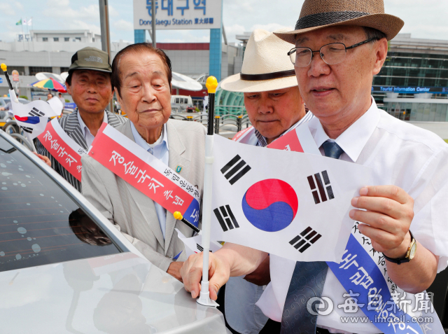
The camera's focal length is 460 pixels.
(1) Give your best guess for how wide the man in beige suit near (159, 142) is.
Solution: roughly 0.40 m
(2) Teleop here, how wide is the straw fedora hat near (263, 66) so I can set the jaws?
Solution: roughly 0.27 m
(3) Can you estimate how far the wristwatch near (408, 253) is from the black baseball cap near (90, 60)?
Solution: roughly 1.60 m
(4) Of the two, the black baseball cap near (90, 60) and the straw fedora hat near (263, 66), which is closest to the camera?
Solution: the straw fedora hat
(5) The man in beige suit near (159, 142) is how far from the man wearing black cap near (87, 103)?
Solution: roughly 0.63 m
